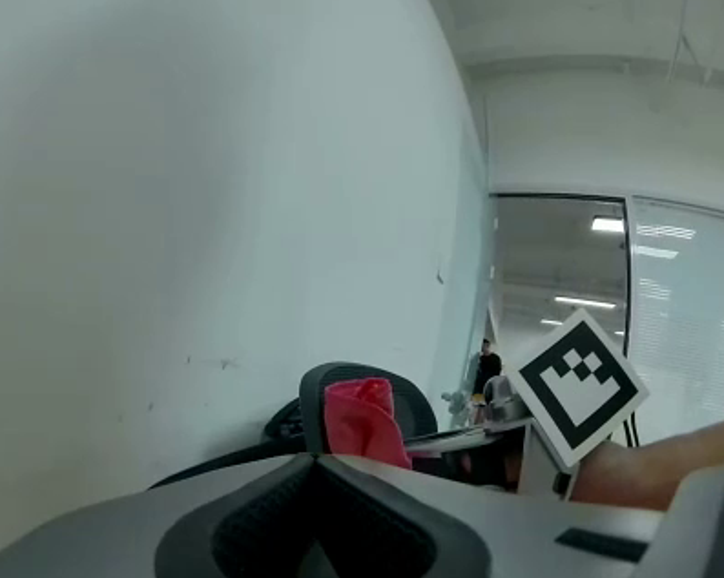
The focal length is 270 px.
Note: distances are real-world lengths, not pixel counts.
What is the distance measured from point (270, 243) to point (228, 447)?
0.836 feet

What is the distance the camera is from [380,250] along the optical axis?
1.861 ft

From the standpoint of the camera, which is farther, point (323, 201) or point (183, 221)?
point (323, 201)

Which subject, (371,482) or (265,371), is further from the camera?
(265,371)

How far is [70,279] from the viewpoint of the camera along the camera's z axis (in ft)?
0.456

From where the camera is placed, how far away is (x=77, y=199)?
0.462ft

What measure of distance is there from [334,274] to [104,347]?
0.328 metres

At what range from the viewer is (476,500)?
0.067 metres

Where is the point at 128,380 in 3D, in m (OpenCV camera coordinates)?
(-0.201, 0.077, 0.177)

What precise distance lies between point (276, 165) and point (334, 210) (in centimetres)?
12.8

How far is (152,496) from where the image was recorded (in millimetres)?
53

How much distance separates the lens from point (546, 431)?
0.121m

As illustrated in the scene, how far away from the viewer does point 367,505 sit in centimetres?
7.0

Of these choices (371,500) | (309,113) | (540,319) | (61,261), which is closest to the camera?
(371,500)

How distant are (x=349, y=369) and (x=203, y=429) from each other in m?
0.176

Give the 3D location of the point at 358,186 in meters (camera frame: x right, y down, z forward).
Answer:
(-0.003, -0.182, 0.485)

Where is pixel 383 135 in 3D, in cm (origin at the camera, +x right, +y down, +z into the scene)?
(5.4, -32.7, 56.5)

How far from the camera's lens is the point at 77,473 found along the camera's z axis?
0.125 m

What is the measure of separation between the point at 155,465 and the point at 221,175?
30.9 centimetres

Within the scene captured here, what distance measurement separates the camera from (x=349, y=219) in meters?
0.465

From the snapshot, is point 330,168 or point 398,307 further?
point 398,307

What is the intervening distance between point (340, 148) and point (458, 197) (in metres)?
0.860

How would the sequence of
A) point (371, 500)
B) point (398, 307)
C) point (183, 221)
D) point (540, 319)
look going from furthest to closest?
point (540, 319) > point (398, 307) > point (183, 221) > point (371, 500)
